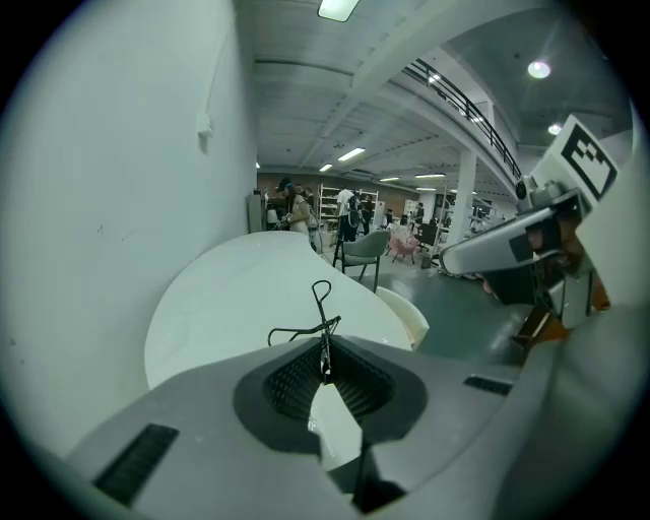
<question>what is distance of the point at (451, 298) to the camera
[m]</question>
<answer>Roughly 1.74 m.</answer>
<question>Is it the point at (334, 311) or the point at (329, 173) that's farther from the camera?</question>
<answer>It's the point at (329, 173).</answer>
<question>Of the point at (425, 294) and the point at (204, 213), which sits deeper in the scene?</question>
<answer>Probably the point at (425, 294).</answer>
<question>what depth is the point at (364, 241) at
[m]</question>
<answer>About 1.34 m.</answer>
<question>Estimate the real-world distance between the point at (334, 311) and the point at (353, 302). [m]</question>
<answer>The distance is about 0.07 m.</answer>
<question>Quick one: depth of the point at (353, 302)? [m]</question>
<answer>It's 0.39 m away.</answer>
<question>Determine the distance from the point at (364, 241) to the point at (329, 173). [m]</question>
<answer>~4.34 m</answer>
